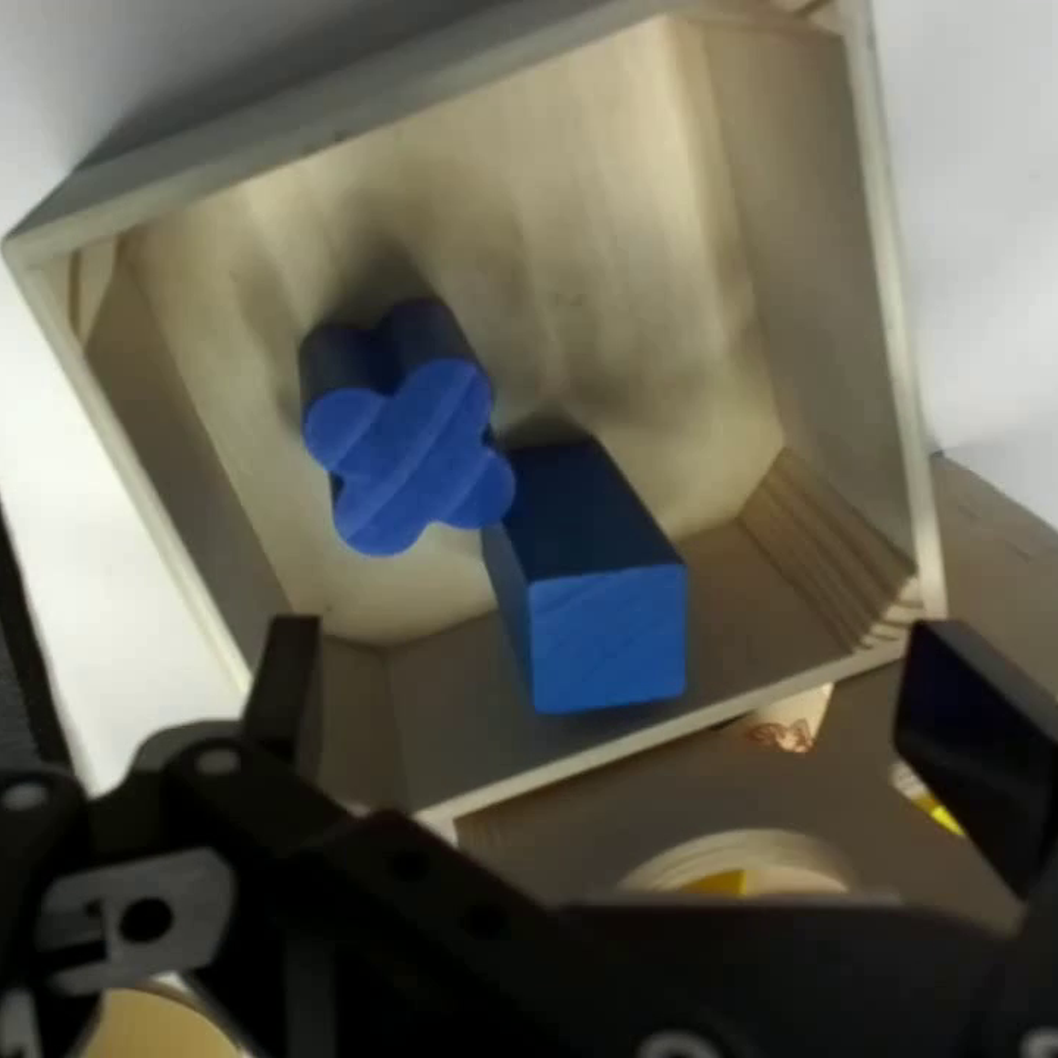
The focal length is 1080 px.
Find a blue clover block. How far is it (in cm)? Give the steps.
Pixel: (397, 387)
Endpoints: (310, 453), (491, 403)
Size in the image = √((491 - 310)² + (453 - 403)²) = 188 px
True size ≈ 3.5 cm
Distance = focal length × true size / size in the image = 1080 × 3.5 / 188 = 20.1 cm
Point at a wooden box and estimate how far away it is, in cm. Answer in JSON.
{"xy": [592, 166], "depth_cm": 22.0}
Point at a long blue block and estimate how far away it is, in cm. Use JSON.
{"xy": [587, 570], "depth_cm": 19.8}
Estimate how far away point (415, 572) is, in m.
0.26
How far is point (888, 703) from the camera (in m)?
0.21
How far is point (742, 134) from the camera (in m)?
0.21
